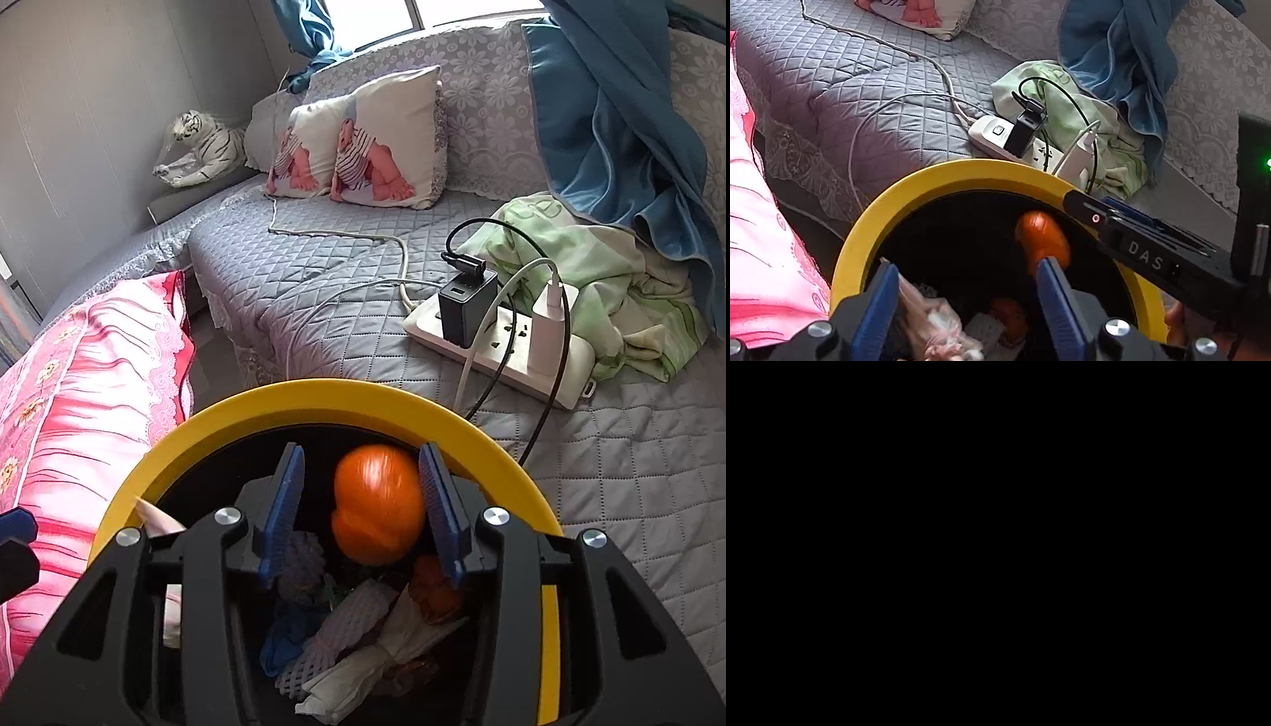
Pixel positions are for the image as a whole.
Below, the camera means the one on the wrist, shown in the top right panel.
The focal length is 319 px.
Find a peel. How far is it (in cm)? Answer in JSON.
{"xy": [1043, 238], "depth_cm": 27.5}
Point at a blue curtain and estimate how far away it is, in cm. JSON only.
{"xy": [1121, 17], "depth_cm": 60.3}
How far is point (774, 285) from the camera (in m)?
0.175
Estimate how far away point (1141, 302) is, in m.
0.245
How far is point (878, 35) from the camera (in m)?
0.691
